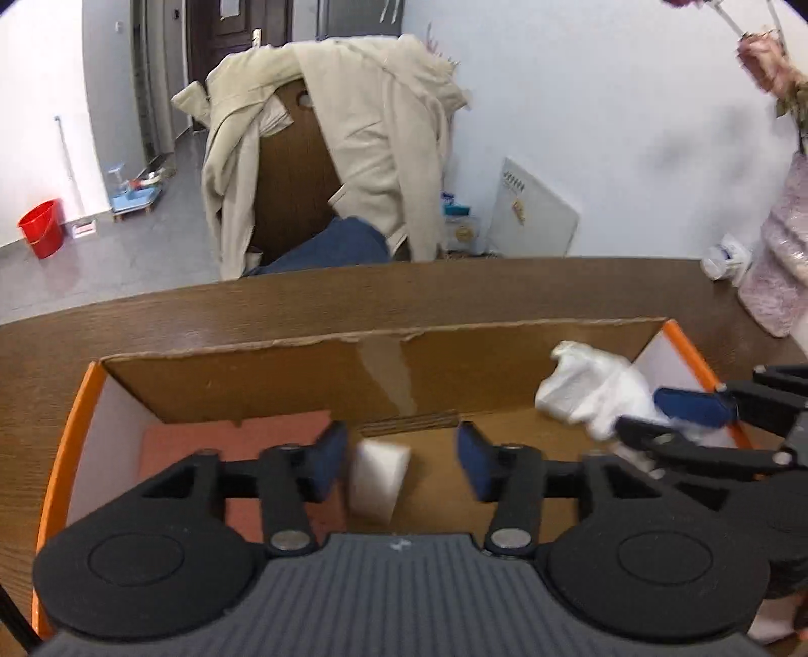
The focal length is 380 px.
* **further back: the white foam block at (379, 480) or the wooden worktop at (152, 324):** wooden worktop
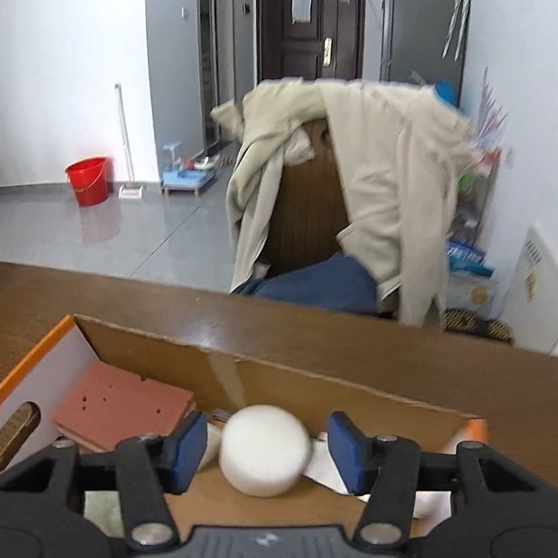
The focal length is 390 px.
* **further back: the beige coat at (398, 171) or the open cardboard box at (215, 354):** beige coat
